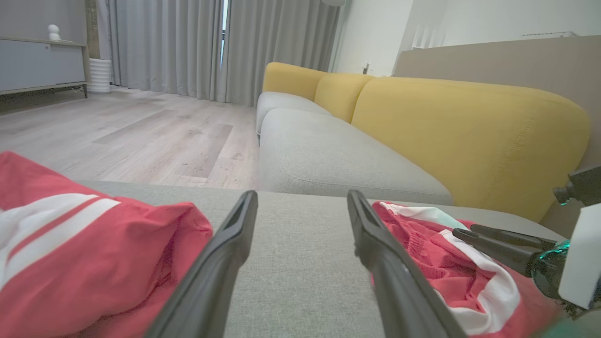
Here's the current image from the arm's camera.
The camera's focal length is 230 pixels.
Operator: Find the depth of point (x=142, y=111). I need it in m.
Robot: 2.08 metres
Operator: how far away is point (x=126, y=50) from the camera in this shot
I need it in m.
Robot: 2.83 metres
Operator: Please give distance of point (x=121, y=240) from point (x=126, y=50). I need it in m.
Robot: 3.82 metres
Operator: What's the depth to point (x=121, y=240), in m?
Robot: 0.14 metres
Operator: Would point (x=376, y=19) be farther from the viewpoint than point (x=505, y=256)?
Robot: Yes
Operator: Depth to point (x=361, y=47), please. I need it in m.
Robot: 2.31 metres
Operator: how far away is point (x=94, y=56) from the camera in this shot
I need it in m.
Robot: 2.27 metres
